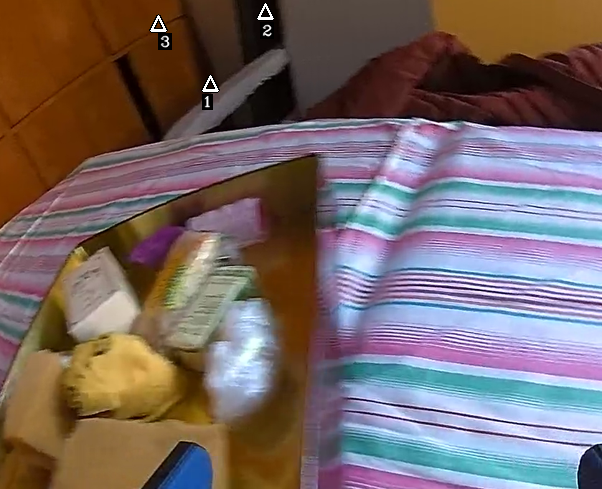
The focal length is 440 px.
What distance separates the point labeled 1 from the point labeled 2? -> around 47.5cm
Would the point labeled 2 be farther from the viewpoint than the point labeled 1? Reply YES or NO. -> NO
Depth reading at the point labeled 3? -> around 128.6cm
